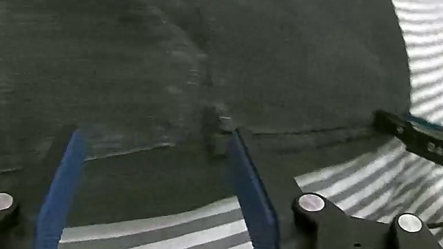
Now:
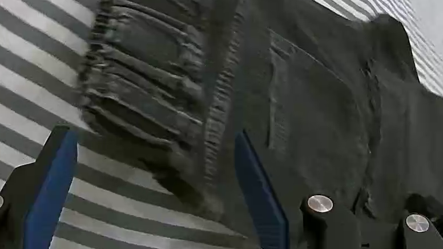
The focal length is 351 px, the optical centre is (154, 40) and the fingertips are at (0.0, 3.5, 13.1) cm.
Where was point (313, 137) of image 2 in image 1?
[74, 72]
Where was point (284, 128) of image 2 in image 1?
[1, 79]
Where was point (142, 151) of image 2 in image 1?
out of view
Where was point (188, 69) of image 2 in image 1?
out of view
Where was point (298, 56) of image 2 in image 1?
out of view
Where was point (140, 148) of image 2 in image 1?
out of view
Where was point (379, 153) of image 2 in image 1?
[222, 48]
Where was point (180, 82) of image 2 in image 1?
out of view
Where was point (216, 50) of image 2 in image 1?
out of view
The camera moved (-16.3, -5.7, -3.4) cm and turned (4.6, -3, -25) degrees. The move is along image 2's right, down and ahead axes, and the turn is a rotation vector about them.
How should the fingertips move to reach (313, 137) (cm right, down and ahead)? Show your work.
In image 1: (74, 72)
Lens distortion: too large to triangulate
Depth ≈ 23.2 cm
Right of the camera ≈ 11.7 cm
Down from the camera ≈ 7.1 cm
From the fingertips = (right, down, depth) - fingertips = (11.7, 7.1, 23.2) - (0.0, 3.5, 13.1) = (11.7, 3.6, 10.1) cm
Between the fingers? no
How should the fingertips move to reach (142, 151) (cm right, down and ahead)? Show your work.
In image 1: out of view, so can't triangulate
Depth ≈ 15.5 cm
Right of the camera ≈ -0.5 cm
Down from the camera ≈ 5.1 cm
From the fingertips = (right, down, depth) - fingertips = (-0.5, 5.1, 15.5) - (0.0, 3.5, 13.1) = (-0.5, 1.6, 2.4) cm
Between the fingers? no
